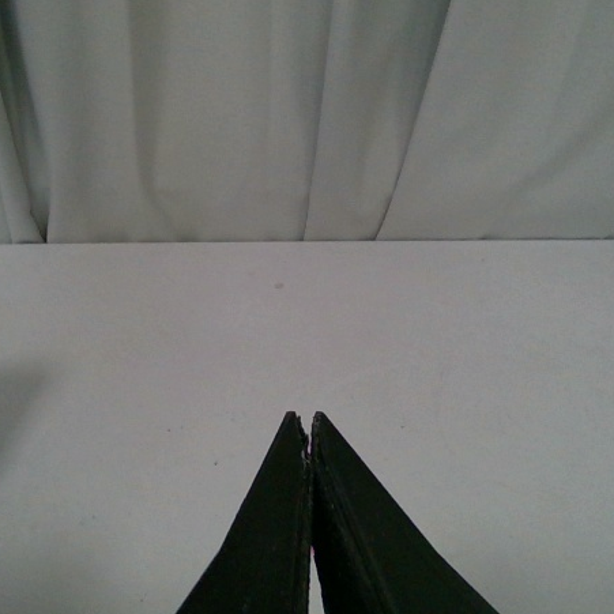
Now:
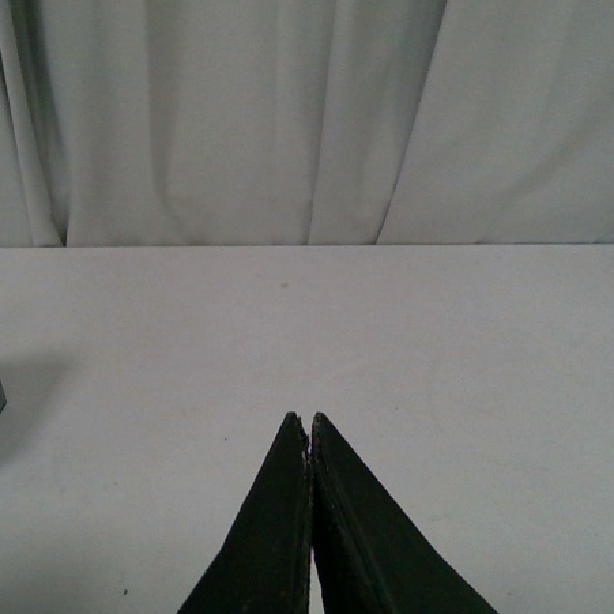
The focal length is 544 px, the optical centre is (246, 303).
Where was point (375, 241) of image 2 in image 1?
[375, 237]
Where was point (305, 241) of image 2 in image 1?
[301, 237]
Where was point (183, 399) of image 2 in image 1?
[169, 417]
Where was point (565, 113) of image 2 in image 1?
[581, 101]
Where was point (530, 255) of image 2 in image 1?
[538, 251]
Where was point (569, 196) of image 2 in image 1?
[581, 190]
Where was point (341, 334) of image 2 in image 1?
[340, 340]
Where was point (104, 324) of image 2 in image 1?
[84, 331]
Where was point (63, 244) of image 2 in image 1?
[43, 240]
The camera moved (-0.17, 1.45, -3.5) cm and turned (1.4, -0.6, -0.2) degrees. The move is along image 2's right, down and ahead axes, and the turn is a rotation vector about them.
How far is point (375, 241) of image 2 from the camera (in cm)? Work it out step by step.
Same point in image 1: (375, 237)
Lens distortion: small
Corrected for the turn = (375, 237) rotated by (-1.4, 0.6, 0.2) degrees = (381, 251)
Shift in y = 251 - 241 = 10 px
Pixels from centre = 251 - 303 = -52 px
Depth = (focal length * move down - pixels from centre * move ahead) / shift = (544 * 1.45 - (-52) * (-3.5)) / 10 = (788.8 - 182) / 10 = 606.8 / 10 = 60.7 cm
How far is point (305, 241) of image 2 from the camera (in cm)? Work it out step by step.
Same point in image 1: (301, 237)
Lens distortion: small
Corrected for the turn = (301, 237) rotated by (-1.4, 0.6, 0.2) degrees = (307, 251)
Shift in y = 251 - 241 = 10 px
Pixels from centre = 251 - 303 = -52 px
Depth = (focal length * move down - pixels from centre * move ahead) / shift = (544 * 1.45 - (-52) * (-3.5)) / 10 = (788.8 - 182) / 10 = 606.8 / 10 = 60.7 cm
